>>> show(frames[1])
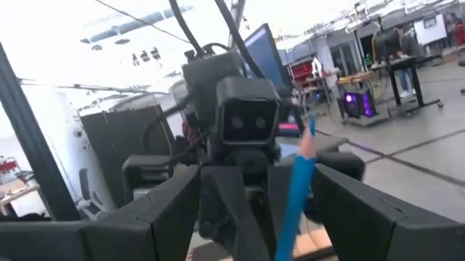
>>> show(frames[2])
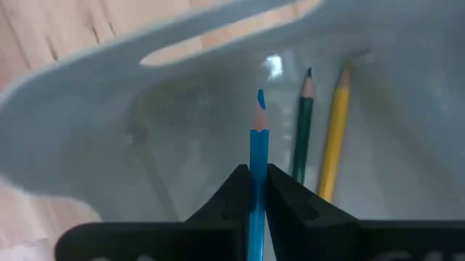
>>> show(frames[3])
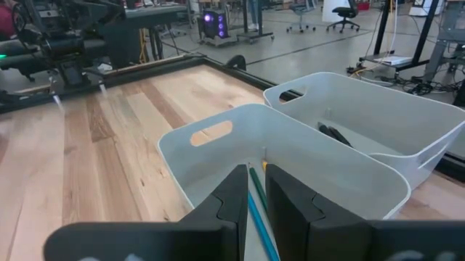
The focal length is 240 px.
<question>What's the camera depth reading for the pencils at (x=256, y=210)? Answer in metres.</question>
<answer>0.25 metres</answer>
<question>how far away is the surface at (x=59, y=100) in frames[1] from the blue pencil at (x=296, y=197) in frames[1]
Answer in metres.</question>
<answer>4.48 metres</answer>
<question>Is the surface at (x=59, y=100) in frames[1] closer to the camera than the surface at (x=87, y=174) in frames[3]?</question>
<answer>nope</answer>
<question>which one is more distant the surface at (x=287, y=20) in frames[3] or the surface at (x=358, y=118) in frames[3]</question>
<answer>the surface at (x=287, y=20) in frames[3]</answer>
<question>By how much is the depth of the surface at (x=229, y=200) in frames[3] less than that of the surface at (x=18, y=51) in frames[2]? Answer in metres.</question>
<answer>0.07 metres</answer>
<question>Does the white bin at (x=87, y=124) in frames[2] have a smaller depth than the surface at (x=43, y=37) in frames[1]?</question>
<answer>yep</answer>
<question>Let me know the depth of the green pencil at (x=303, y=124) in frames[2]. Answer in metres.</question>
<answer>0.14 metres</answer>
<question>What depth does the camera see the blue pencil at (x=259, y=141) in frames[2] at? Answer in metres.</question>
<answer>0.10 metres</answer>
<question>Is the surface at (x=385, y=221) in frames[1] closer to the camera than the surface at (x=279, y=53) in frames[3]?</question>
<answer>yep</answer>
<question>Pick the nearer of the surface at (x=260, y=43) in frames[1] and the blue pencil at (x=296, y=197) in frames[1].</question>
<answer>the blue pencil at (x=296, y=197) in frames[1]</answer>
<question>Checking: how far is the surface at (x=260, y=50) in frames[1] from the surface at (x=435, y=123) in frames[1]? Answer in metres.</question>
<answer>3.81 metres</answer>
